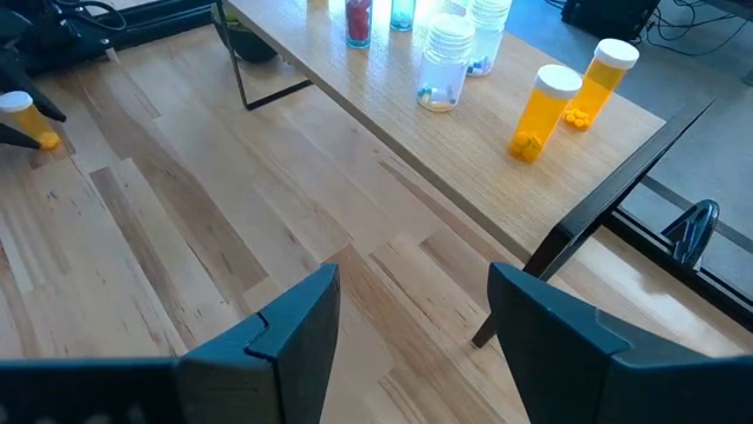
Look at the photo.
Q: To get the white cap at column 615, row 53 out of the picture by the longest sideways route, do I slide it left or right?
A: left
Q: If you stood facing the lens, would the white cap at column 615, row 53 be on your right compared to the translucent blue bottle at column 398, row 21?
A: no
